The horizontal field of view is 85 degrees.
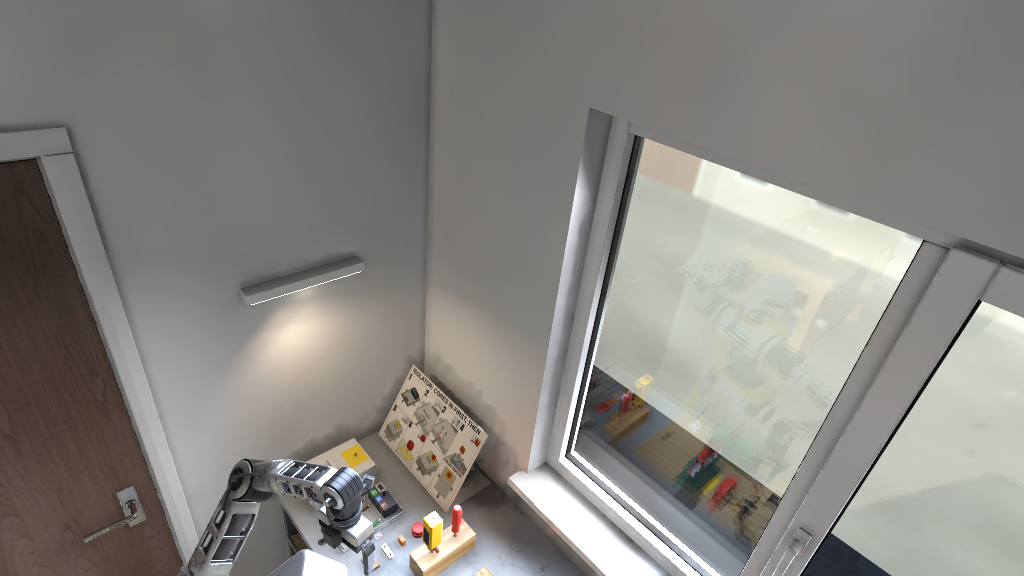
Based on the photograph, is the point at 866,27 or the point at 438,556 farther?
the point at 438,556

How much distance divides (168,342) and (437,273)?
0.784 meters

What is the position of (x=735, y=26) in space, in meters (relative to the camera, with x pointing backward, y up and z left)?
(-0.924, 0.430, -0.368)

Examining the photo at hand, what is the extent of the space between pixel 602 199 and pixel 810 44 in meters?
0.575

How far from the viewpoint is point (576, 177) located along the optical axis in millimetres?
1280

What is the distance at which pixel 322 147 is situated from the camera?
1.452 metres

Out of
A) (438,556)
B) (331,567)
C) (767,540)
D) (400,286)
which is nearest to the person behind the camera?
(331,567)

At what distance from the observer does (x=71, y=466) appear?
1.394 metres

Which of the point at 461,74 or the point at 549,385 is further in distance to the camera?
the point at 549,385

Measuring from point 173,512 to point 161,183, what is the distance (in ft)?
3.288

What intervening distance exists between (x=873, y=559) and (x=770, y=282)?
152.6cm

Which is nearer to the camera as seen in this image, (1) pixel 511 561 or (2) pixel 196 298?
(2) pixel 196 298

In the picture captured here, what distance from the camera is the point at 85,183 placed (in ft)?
3.751

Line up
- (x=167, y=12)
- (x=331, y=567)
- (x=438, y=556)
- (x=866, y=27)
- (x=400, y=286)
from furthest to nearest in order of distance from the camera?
(x=400, y=286) > (x=438, y=556) > (x=167, y=12) > (x=331, y=567) > (x=866, y=27)

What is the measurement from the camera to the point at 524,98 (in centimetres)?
132.9

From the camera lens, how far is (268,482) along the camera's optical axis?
46.12 inches

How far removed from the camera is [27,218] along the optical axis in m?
1.107

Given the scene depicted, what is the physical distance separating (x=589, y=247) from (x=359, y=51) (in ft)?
2.482

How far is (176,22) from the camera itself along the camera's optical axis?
1.123m

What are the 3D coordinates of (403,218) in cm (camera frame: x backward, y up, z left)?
(-173.8, 21.5, 33.6)

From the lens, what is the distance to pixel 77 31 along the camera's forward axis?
1.029m

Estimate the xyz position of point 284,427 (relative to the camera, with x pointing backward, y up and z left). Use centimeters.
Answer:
(-180.1, -44.7, 72.9)

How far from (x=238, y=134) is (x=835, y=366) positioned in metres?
2.744
